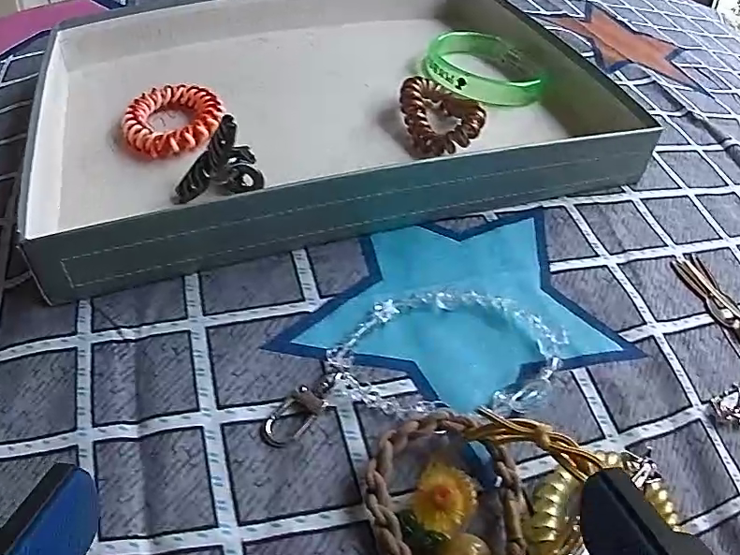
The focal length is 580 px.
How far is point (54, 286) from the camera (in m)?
0.197
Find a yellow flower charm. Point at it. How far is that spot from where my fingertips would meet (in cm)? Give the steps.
Where the fingertips would meet: pixel (334, 454), depth ≈ 13.1 cm
Yellow flower charm: pixel (446, 492), depth ≈ 15.4 cm
Ahead = object depth - fingertip depth = 15.4 - 13.1 = 2.3 cm
Right of the fingertips ≈ 3.1 cm
Down from the fingertips ≈ 1.8 cm
Distance = sqrt(ahead^2 + right^2 + down^2) = sqrt(2.3^2 + 3.1^2 + 1.8^2) = 4.3 cm
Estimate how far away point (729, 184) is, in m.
0.280
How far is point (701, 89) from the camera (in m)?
0.363
